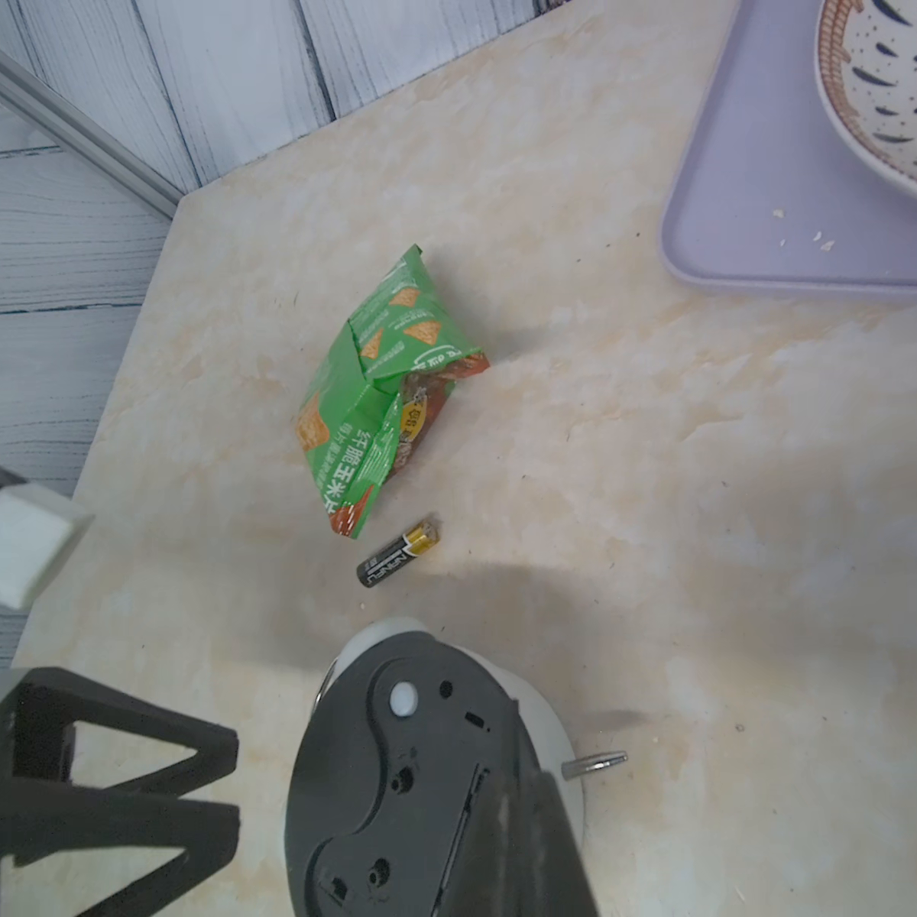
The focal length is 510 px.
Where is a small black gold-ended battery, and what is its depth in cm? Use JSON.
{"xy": [420, 536], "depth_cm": 26.7}
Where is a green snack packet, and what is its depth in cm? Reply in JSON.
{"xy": [400, 354], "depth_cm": 24.5}
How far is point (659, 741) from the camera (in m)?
0.20
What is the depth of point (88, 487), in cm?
50.1
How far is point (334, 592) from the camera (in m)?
0.30
